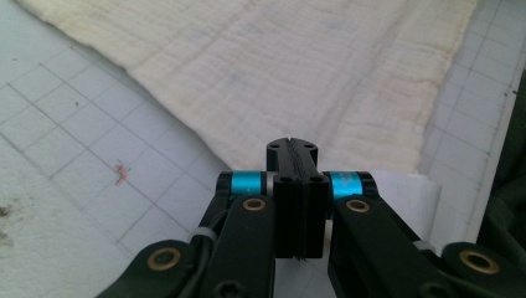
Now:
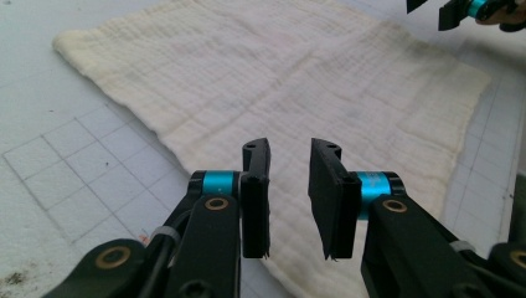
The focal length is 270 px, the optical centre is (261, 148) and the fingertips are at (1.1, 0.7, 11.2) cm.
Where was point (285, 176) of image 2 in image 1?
[263, 100]
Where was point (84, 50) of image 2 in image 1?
out of view
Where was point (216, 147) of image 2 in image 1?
[190, 77]
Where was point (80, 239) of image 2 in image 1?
[57, 173]
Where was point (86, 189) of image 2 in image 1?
[58, 129]
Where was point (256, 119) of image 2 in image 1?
[229, 45]
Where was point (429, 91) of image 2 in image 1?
out of view
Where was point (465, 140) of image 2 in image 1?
[464, 39]
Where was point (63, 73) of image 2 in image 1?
[23, 21]
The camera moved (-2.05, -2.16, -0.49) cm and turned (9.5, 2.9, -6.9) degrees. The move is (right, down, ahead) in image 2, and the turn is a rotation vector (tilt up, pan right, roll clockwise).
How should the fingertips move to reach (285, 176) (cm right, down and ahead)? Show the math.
Same point in image 1: (263, 100)
Lens distortion: small
Corrected for the turn = (263, 100) rotated by (-9.5, -2.9, 6.9) degrees = (252, 145)
Shift in x = 252 - 285 = -33 px
Pixels from centre = 252 - 261 = -9 px
Depth = (focal length · move right - pixels from centre · move ahead) / shift = (270 · (-2.05) - (-9) · (-0.49)) / (-33) = (-553.5 - 4.41) / (-33) = -557.91 / (-33) = 16.9 cm
Right of the camera = (x - centre x) · depth / focal length = (285 - 261) · 16.9 / 270 = 1.5 cm
Down from the camera = (y - centre y) · depth / focal length = (176 - 148) · 16.9 / 270 = 1.8 cm
From the fingertips = (right, down, depth) - fingertips = (1.5, 1.8, 16.9) - (1.1, 0.7, 11.2) = (0.4, 1.1, 5.7) cm
If I closed now, would that point be between the fingertips? no
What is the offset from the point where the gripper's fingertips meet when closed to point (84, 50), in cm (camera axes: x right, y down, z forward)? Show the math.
Same point in image 1: out of view, so can't triangulate
Depth ≈ 21.2 cm
Right of the camera ≈ -14.1 cm
Down from the camera ≈ -7.8 cm
From the fingertips = (right, down, depth) - fingertips = (-14.1, -7.8, 21.2) - (1.1, 0.7, 11.2) = (-15.2, -8.5, 10.0) cm
If I closed now, would that point be between the fingertips? no
